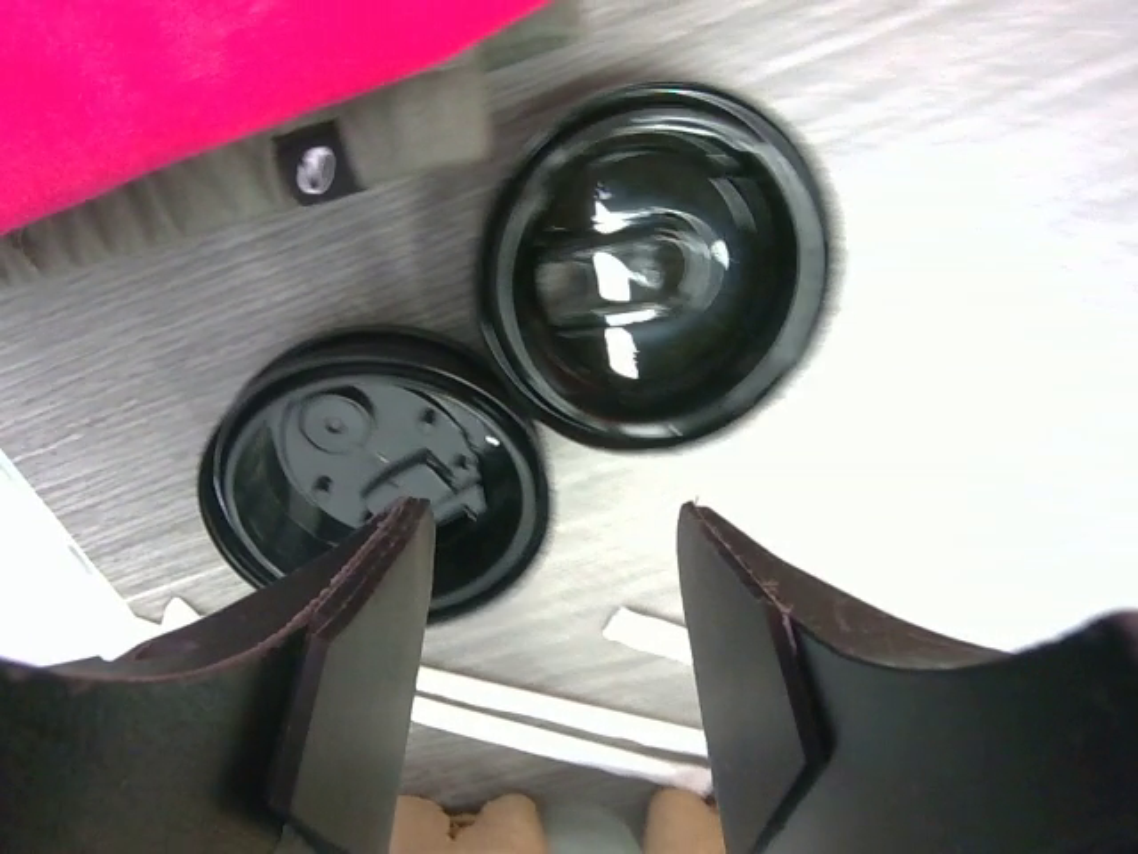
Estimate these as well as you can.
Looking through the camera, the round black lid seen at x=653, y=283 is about 18 centimeters away.
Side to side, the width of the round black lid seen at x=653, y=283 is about 8 centimeters.
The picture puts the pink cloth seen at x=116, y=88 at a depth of 11 centimeters.
